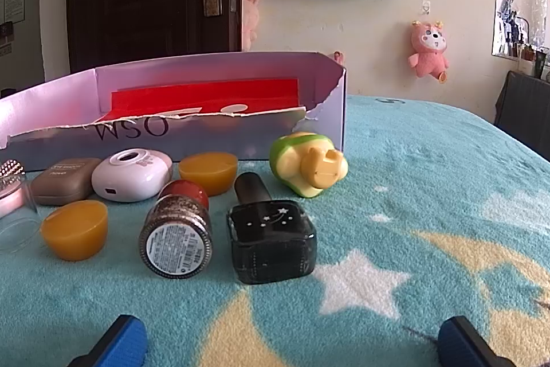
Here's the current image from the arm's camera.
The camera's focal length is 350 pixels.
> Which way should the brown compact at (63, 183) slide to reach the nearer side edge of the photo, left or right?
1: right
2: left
2
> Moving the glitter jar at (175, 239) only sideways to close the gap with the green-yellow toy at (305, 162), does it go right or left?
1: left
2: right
2
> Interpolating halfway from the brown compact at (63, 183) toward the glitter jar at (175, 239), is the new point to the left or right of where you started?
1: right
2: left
1
